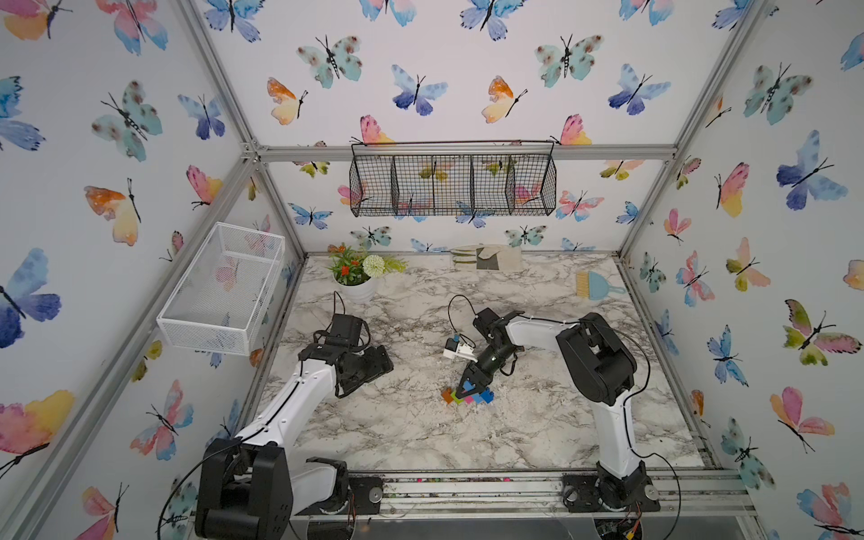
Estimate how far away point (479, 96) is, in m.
0.866
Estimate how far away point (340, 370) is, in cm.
61.6
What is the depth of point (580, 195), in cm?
109.9
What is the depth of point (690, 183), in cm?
95.3
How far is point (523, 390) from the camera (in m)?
0.916
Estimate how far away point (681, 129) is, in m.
0.924
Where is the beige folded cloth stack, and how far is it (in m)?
(506, 258), 1.226 m
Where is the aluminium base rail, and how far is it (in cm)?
(479, 497), 76.4 cm
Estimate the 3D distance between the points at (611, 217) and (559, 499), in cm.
87.7
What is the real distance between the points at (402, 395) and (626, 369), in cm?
55.7
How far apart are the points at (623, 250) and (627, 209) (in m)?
0.174
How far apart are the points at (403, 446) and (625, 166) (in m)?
0.998
